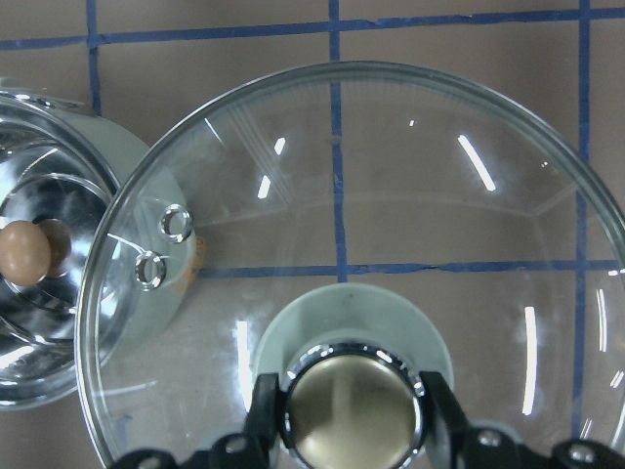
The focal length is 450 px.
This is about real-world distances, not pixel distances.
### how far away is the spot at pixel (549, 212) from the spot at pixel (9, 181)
51.0 cm

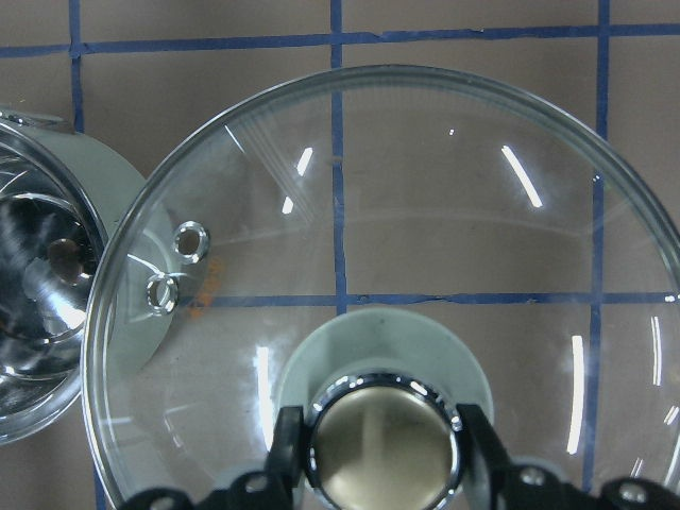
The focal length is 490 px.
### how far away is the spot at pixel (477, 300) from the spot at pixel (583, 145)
28.4 cm

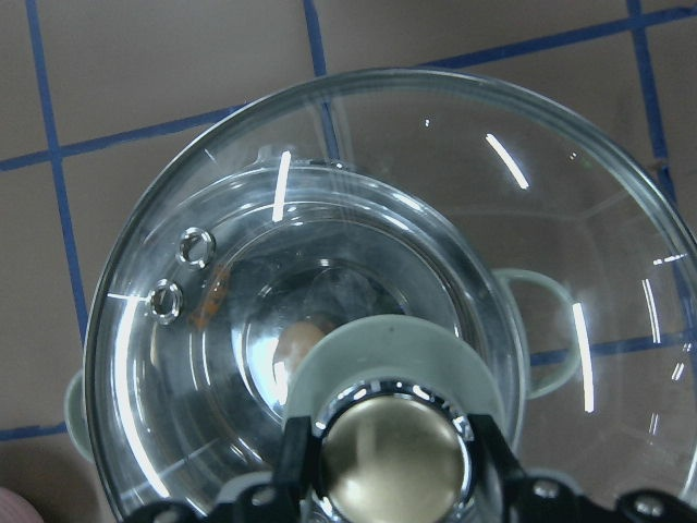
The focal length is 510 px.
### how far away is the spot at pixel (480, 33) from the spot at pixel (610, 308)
23.0 cm

